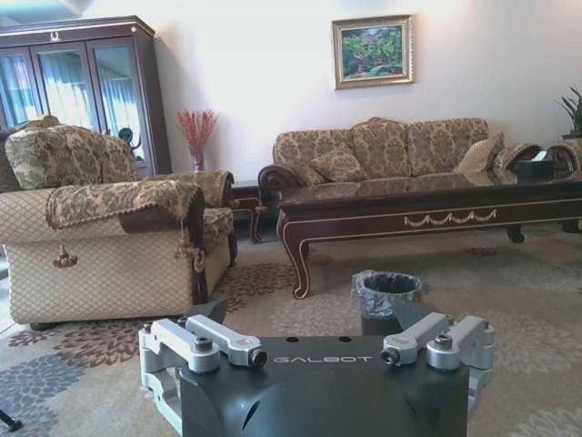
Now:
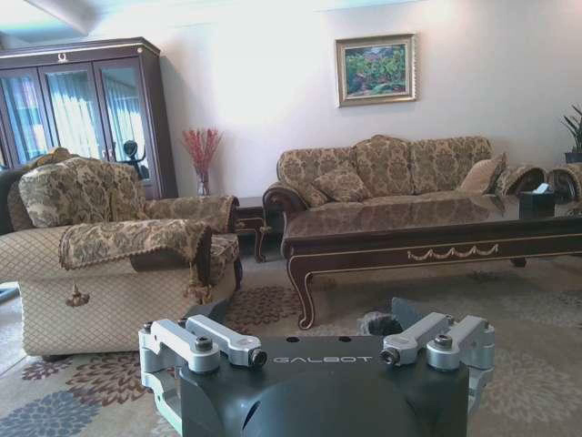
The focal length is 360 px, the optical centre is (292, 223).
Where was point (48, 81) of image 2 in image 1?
[40, 60]
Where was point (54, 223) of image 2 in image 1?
[41, 184]
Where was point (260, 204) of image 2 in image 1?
[255, 184]
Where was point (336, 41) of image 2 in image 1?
[333, 22]
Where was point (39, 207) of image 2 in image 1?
[26, 167]
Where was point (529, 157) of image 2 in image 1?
[527, 139]
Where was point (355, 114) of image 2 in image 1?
[351, 96]
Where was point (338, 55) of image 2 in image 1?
[335, 37]
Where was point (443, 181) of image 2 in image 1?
[440, 163]
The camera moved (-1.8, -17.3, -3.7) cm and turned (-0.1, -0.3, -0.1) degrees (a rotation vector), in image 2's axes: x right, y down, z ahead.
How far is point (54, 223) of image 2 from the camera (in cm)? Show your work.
Match in image 1: (41, 184)
Lens distortion: small
Corrected for the turn = (41, 184) rotated by (0.1, 0.3, 0.1) degrees = (44, 183)
Parallax in y = 183 - 223 = -40 px
Pixels from centre = 183 - 223 = -40 px
Depth = (focal length · move down - pixels from centre · move ahead) / parallax = (360 · (-17.3) - (-40) · (-3.7)) / (-40) = (-6228 - 148) / (-40) = -6376 / (-40) = 159.4 cm
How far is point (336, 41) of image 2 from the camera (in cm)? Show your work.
Match in image 1: (333, 22)
Lens distortion: small
Corrected for the turn = (333, 22) rotated by (0.1, 0.3, 0.1) degrees = (335, 21)
Parallax in y = 21 - 41 = -20 px
Pixels from centre = 21 - 223 = -202 px
Depth = (focal length · move down - pixels from centre · move ahead) / parallax = (360 · (-17.3) - (-202) · (-3.7)) / (-20) = (-6228 - 747.4) / (-20) = -6975.4 / (-20) = 348.8 cm
